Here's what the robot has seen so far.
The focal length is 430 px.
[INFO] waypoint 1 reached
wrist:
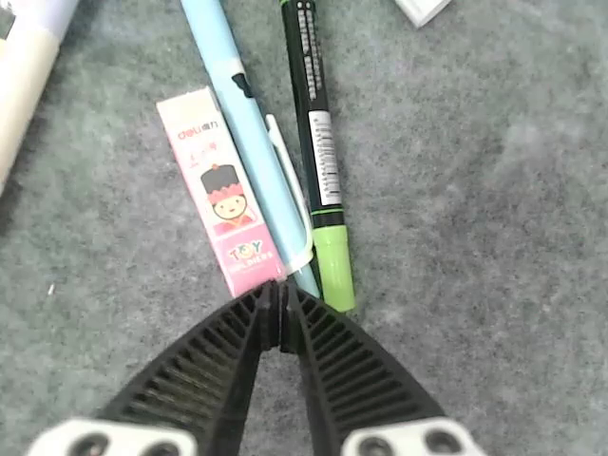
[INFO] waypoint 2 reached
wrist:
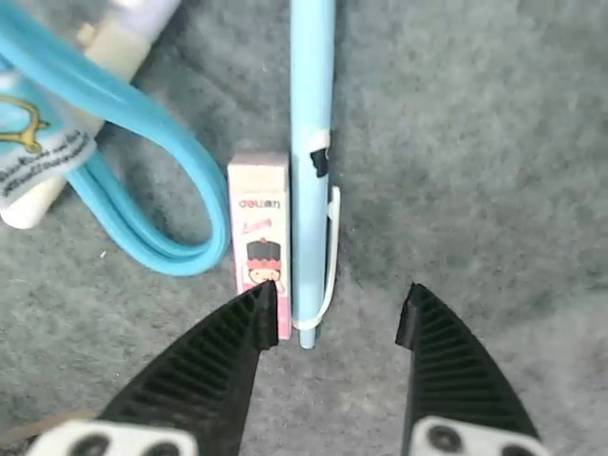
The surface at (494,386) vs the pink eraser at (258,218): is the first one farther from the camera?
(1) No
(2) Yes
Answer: (1) No
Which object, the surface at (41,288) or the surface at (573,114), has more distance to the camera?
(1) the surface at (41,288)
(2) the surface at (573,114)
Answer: (1) the surface at (41,288)
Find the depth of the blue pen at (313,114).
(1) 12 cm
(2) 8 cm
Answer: (1) 12 cm
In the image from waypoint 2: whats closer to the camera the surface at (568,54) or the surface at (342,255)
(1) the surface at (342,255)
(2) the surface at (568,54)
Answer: (2) the surface at (568,54)
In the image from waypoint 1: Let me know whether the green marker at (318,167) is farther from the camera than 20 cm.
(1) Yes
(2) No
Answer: (2) No
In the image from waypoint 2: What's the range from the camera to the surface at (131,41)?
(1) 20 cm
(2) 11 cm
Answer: (2) 11 cm
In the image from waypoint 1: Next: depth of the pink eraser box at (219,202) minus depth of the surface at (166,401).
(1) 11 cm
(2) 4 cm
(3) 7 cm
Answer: (2) 4 cm
